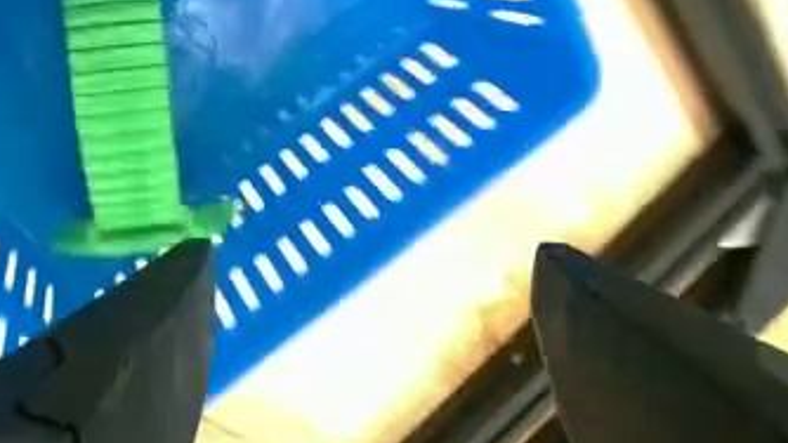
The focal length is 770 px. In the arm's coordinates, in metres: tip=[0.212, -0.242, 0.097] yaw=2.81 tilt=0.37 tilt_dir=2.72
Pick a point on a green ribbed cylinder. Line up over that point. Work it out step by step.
Green ribbed cylinder: at (114, 93)
Spot straight below the gripper: (199, 73)
Error right in the picture ~ -0.027 m
Error up in the picture ~ 0.010 m, after correcting for the viewing angle (in raw pixels, the point is below the landing spot)
Picture right, in the arm's axes = (cos(yaw), sin(yaw)) = (cos(2.81), sin(2.81)) = (-0.946, 0.326)
Picture up, in the arm's axes = (-sin(yaw), cos(yaw)) = (-0.326, -0.946)
Move = error right * picture right + error up * picture up = -0.027 * (-0.946, 0.326) + 0.010 * (-0.326, -0.946) = (0.022, -0.018) m
New position = tip + move = (0.212, -0.242) + (0.022, -0.018) = (0.234, -0.260) m
Distance to move = sqrt(0.022**2 + (-0.018)**2) = 0.028 m
Lined up before the move (within 0.02 m)? 0.028 >= 0.02, so no
